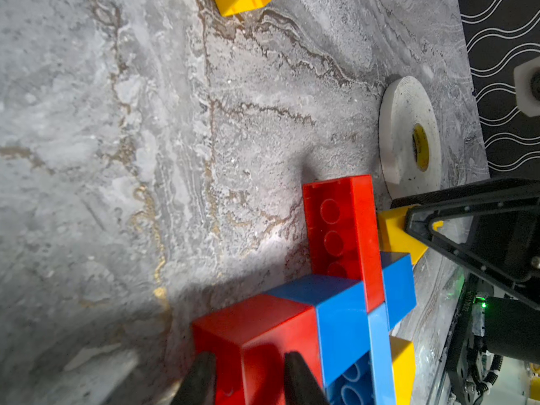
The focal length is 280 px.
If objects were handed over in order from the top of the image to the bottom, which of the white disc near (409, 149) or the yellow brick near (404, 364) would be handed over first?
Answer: The white disc.
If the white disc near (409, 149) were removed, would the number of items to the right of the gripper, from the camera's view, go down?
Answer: Yes.
